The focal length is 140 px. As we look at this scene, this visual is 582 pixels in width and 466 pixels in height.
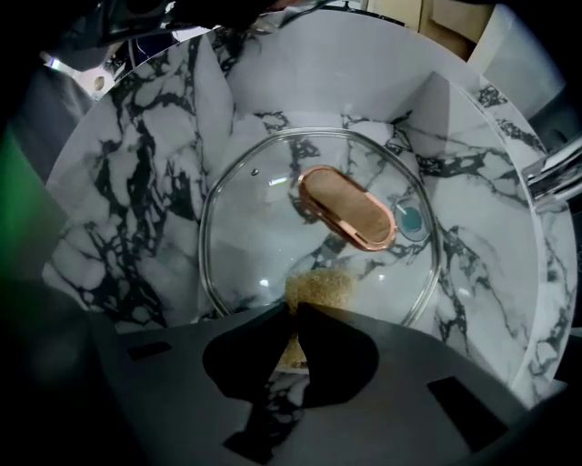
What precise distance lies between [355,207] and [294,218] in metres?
0.086

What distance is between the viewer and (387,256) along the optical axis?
144mm

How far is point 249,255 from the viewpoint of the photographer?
154 millimetres

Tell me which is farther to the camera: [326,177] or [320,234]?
[320,234]

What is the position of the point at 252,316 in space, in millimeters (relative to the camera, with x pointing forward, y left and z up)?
(78, 26, -51)

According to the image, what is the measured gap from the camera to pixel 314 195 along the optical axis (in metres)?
0.086

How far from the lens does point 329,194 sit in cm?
8.5

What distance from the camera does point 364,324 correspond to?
0.204 ft

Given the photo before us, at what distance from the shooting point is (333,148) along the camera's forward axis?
17.7cm

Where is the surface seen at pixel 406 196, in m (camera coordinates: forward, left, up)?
(0.158, -0.161, 0.057)

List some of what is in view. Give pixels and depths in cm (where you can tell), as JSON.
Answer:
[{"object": "tan scrub sponge", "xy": [317, 288]}, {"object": "teal drain", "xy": [411, 220], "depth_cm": 15.1}, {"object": "faucet spout", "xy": [555, 177]}, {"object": "marble sink", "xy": [136, 183]}, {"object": "glass pot lid", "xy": [264, 227]}]

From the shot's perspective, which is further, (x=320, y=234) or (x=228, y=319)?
(x=320, y=234)

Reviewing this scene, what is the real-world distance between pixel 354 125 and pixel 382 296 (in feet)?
0.877

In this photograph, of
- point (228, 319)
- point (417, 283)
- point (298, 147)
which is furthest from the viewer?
point (298, 147)

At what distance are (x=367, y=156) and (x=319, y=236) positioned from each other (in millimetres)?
146

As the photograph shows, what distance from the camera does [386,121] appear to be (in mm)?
187

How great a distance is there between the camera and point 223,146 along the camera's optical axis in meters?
0.180

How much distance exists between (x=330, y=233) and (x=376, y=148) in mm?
160
